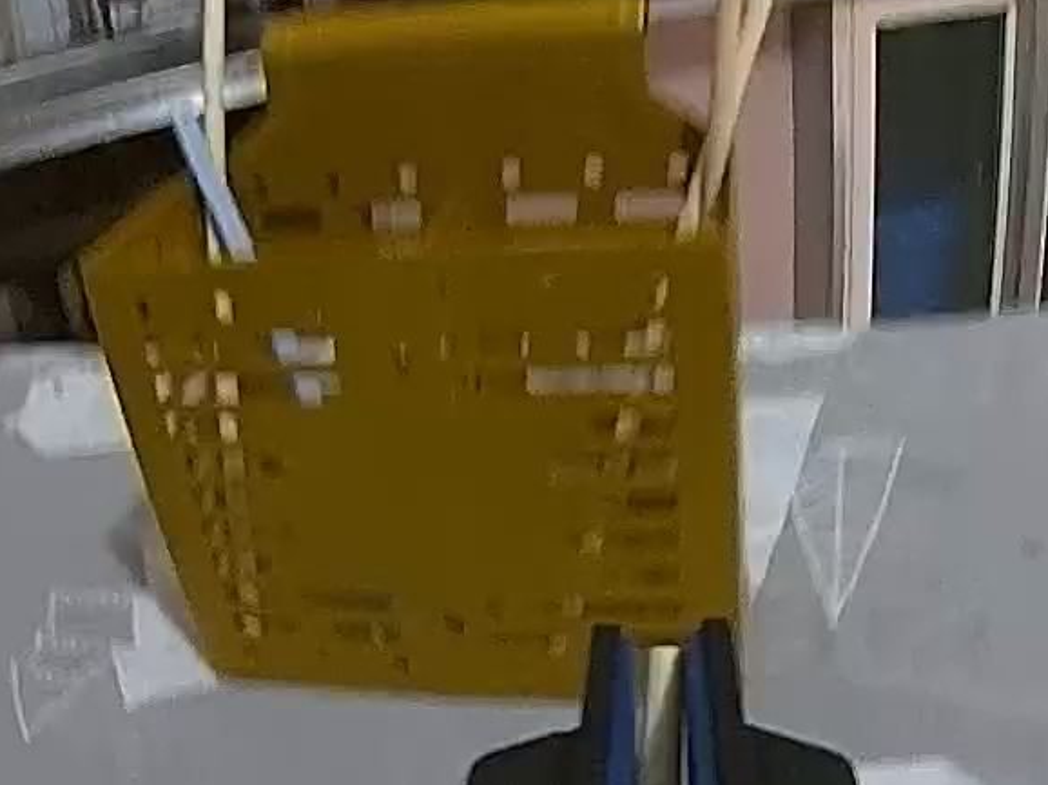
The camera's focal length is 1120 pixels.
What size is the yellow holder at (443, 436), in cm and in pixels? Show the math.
True size ≈ 18.5 cm
Opposite edges: (382, 8), (449, 693)
Size in pixels = sqrt((449 - 382)^2 + (693 - 8)^2) = 688 px
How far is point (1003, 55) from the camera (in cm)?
145.7
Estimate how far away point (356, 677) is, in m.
0.288
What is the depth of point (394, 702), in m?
0.287
